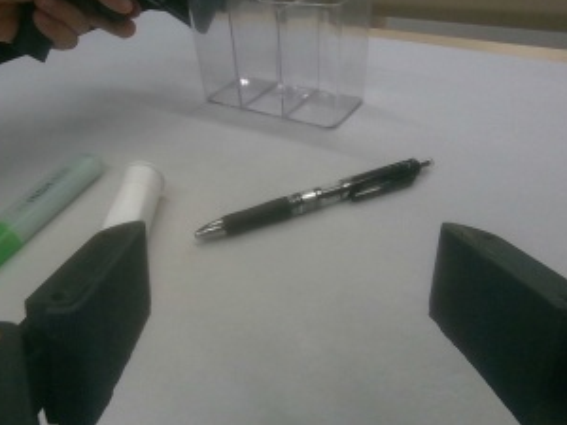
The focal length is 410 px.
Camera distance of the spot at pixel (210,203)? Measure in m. 0.249 m.
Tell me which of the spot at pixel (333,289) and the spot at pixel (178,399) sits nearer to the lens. The spot at pixel (178,399).
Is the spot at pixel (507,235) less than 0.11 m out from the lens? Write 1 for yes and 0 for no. 0
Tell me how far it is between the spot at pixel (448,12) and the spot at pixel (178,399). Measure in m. 1.785 m.
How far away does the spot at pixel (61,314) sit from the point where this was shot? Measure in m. 0.061 m.
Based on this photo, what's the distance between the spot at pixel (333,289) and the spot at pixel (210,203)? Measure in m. 0.097 m.
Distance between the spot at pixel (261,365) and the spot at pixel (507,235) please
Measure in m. 0.142 m.
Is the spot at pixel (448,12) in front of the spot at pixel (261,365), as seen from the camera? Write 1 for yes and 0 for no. 0
